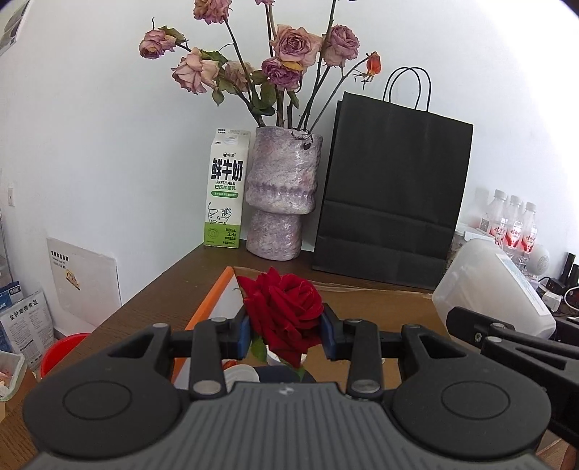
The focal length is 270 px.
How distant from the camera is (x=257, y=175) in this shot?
46.5cm

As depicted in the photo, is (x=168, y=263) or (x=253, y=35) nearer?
(x=253, y=35)

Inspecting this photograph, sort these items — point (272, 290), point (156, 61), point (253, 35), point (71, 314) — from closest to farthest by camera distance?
point (272, 290)
point (253, 35)
point (156, 61)
point (71, 314)

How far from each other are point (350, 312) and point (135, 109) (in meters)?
0.696

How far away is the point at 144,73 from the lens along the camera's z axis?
0.538 meters

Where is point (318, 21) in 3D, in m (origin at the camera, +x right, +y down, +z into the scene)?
(0.070, -0.492, 0.453)

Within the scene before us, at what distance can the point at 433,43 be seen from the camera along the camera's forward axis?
426 mm

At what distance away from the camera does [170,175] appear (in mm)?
610

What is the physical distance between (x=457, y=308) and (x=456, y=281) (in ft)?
0.067

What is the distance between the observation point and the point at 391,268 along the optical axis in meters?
0.479

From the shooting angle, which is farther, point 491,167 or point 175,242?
point 175,242

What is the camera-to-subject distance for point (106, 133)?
1.971 feet

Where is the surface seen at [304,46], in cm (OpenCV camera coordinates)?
(2.5, -27.6, 30.8)

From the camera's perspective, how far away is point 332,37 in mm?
318

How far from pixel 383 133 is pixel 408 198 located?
0.403ft

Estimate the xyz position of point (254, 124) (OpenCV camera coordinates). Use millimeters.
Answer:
(-73, -256, 550)

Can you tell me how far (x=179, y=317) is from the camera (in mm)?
302

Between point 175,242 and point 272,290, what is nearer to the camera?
point 272,290

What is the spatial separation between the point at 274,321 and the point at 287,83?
0.360m

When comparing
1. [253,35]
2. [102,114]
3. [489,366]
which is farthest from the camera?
[102,114]

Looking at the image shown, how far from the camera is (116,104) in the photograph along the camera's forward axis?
0.572m

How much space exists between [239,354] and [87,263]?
3.028 feet

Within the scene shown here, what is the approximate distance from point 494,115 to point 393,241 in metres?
0.426
